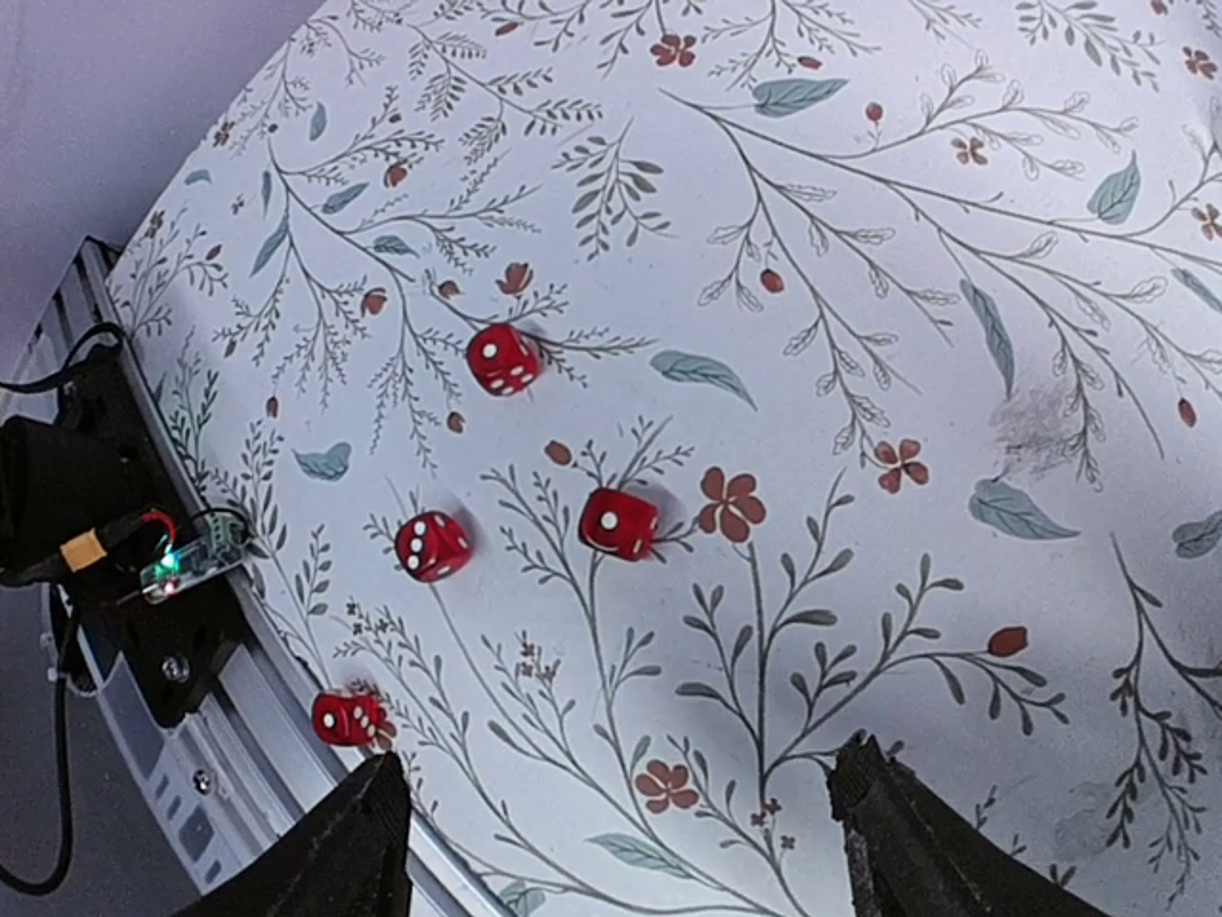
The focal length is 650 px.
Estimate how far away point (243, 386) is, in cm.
23.1
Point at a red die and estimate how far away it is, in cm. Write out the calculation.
Position in the image: (617, 520)
Opposite edges: (583, 510), (653, 536)
Apparent size = sqrt((653 - 583)**2 + (536 - 510)**2) = 75 px
True size ~ 1.9 cm
Depth = focal length * true size / apparent size = 650 * 1.9 / 75 = 16.5 cm
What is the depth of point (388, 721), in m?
0.184
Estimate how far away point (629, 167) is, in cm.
19.8
